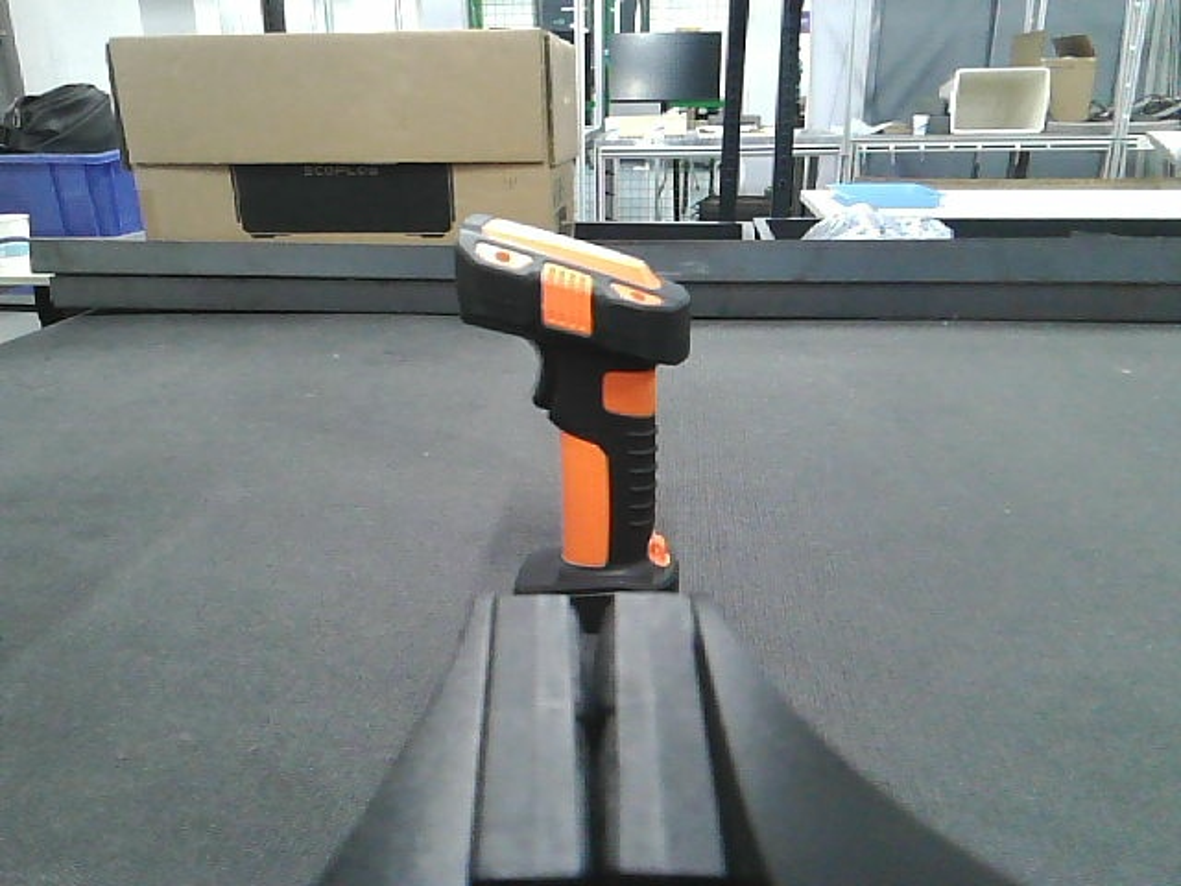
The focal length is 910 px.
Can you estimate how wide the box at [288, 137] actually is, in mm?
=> 216 millimeters.
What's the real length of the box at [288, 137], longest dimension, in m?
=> 0.500 meters.
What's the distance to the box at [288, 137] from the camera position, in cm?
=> 100.1 centimeters.
